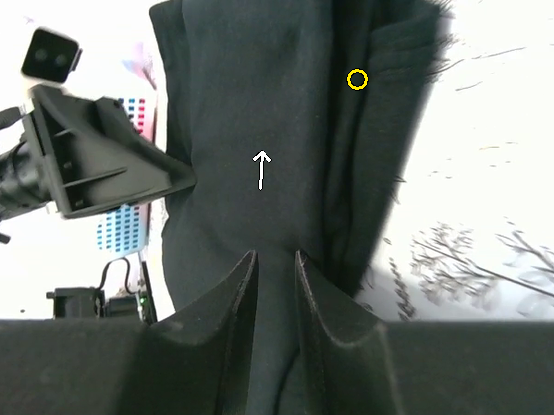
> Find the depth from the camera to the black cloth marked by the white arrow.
~17.3 cm
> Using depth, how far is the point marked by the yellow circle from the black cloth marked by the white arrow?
~6.3 cm
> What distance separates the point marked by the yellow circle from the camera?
~12.3 cm
